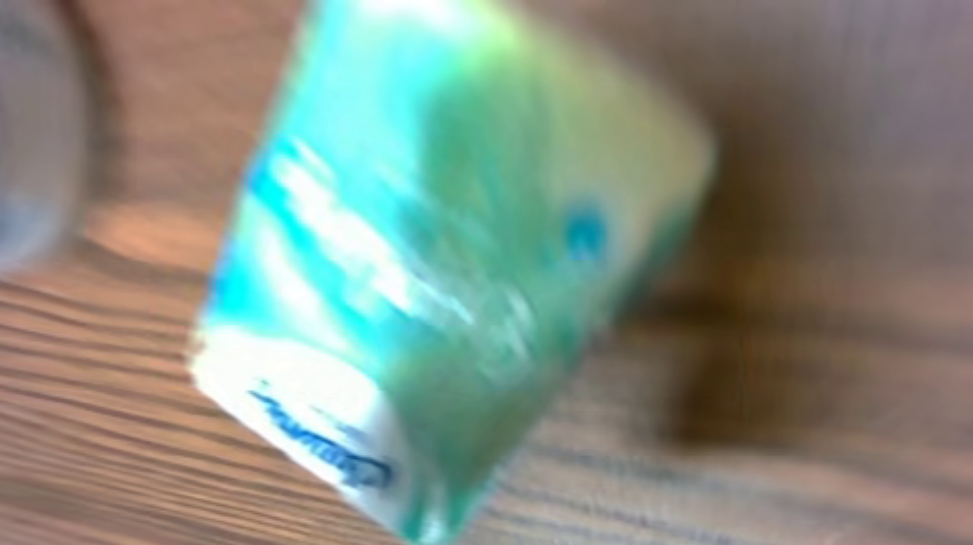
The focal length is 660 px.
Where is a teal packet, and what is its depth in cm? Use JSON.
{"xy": [479, 175], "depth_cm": 8.1}
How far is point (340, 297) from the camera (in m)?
0.090
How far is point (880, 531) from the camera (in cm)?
10.7
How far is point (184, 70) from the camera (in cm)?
12.1
